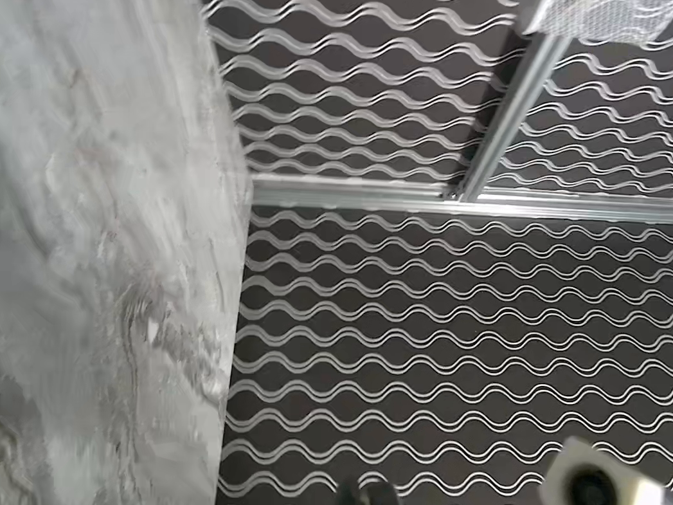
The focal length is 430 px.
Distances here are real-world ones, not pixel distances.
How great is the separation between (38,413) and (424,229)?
65.9cm

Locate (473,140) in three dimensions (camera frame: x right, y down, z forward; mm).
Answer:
(225, -170, 686)

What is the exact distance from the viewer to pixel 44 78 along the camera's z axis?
229 millimetres

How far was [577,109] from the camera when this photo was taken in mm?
609

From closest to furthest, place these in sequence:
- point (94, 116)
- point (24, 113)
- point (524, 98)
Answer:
point (24, 113) < point (94, 116) < point (524, 98)

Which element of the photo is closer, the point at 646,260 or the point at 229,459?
the point at 229,459

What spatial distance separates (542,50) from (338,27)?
0.241 meters

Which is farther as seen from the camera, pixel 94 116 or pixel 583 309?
pixel 583 309

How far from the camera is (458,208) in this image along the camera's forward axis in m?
0.803

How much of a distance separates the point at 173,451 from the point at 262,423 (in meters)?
0.247

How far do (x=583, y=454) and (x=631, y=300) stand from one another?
0.708 m

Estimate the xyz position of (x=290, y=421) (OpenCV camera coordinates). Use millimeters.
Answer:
(-68, 240, 661)

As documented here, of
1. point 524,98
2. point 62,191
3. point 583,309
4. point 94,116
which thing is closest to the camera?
point 62,191

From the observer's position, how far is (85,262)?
0.887 feet

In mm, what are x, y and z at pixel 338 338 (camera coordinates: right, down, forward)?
(6, 133, 712)

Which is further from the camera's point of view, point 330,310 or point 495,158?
point 330,310

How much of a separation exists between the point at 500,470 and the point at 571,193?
487 mm

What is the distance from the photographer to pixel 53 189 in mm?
238

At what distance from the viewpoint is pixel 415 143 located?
2.288ft

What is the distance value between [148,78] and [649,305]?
831 millimetres

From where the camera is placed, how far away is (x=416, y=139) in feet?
2.261

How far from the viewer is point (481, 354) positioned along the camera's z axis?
695 millimetres

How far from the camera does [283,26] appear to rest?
0.525 meters
